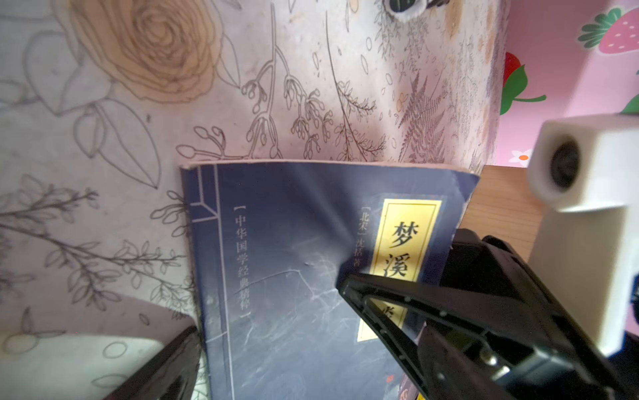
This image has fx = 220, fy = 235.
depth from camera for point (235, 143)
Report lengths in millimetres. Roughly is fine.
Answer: approx. 90 millimetres
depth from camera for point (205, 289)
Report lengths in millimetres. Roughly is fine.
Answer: approx. 88 millimetres
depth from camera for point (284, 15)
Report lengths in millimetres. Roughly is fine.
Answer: approx. 93 millimetres
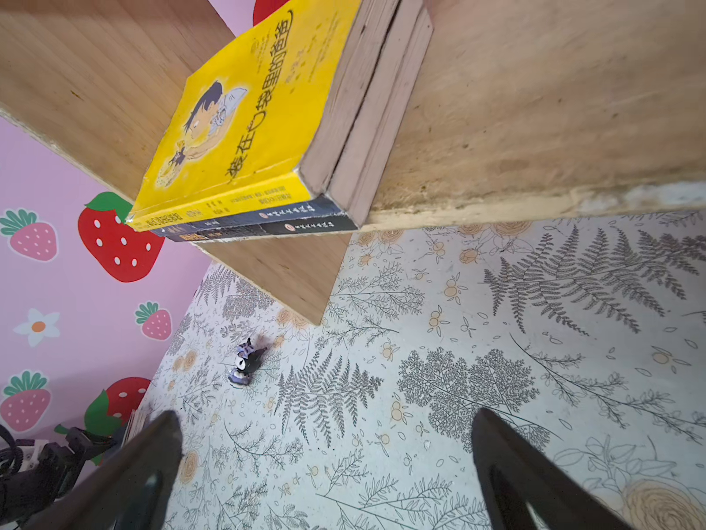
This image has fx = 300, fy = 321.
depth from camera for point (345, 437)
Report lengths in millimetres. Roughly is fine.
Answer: approx. 319 millimetres
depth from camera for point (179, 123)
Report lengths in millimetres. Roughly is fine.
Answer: approx. 235 millimetres
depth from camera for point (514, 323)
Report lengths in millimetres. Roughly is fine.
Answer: approx. 290 millimetres
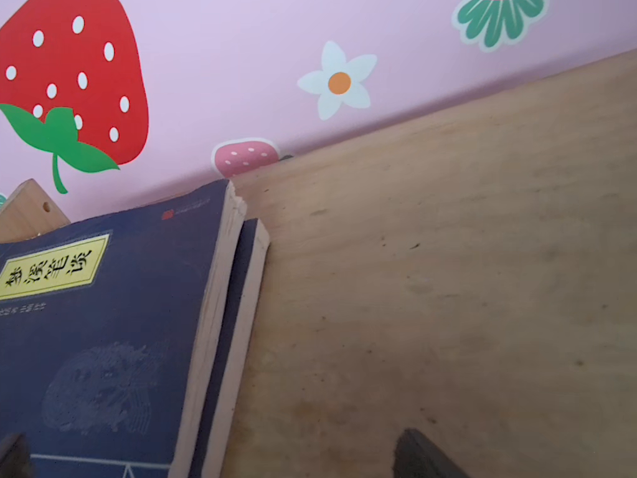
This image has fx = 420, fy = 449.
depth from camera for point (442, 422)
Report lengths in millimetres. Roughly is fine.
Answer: approx. 131 millimetres
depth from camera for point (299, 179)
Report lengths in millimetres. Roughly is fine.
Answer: approx. 239 millimetres
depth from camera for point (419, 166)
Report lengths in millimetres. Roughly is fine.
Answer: approx. 211 millimetres
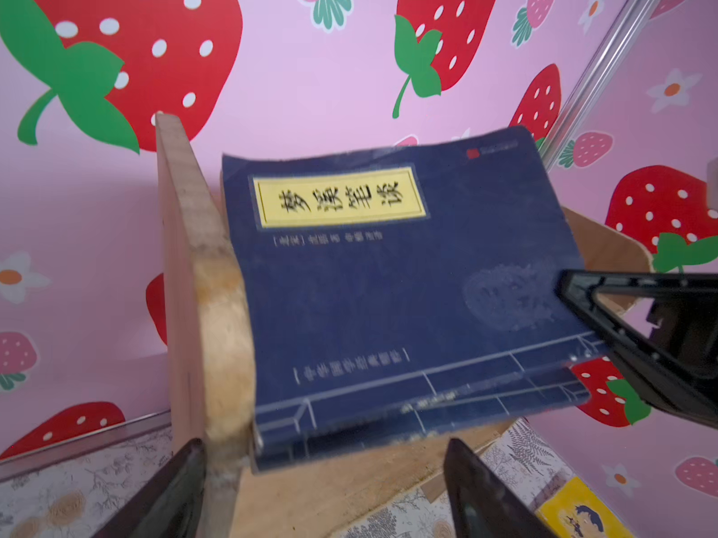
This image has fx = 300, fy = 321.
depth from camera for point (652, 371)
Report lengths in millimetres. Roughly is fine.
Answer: approx. 160 millimetres
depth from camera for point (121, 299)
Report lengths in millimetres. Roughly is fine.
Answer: approx. 363 millimetres
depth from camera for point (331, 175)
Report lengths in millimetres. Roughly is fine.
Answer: approx. 169 millimetres
